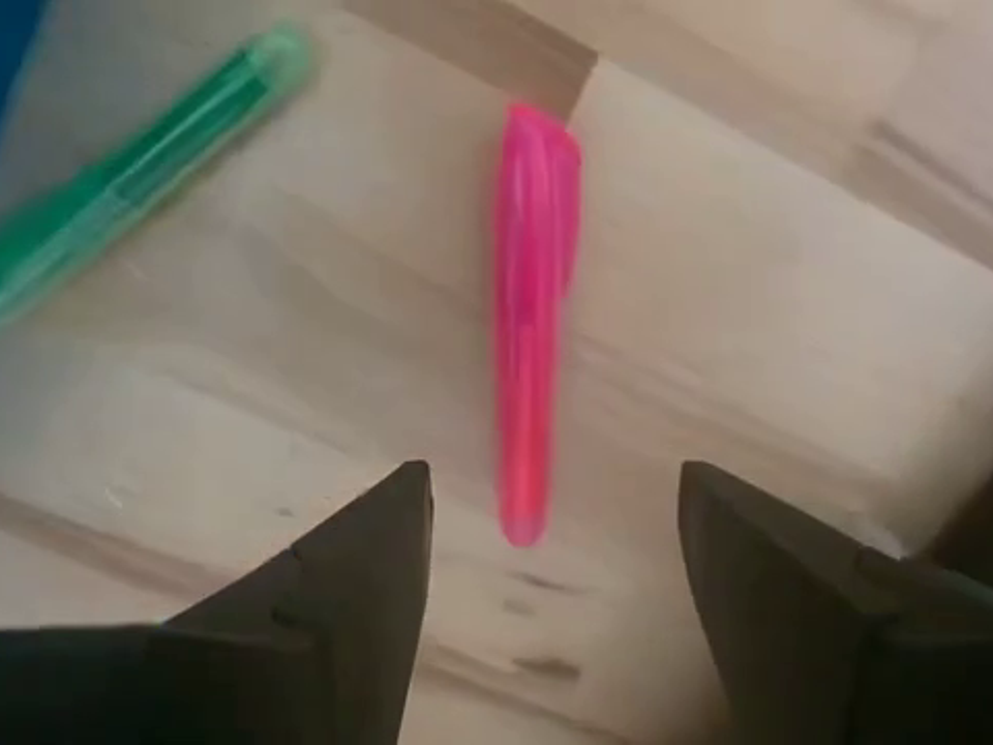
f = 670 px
Q: State whether the green marker at [69, 224] appears left or right of the gripper.
A) left
B) right
A: A
Q: Looking at this frame, how far are the fingertips from the pink marker at [536, 207]?
A) 2.4 centimetres
B) 10.3 centimetres
C) 5.0 centimetres
D) 21.4 centimetres
A: C
Q: Would moving the gripper 5.9 centimetres in its pointing direction leave it still before the green marker at [69, 224]?
A) Yes
B) No
A: B
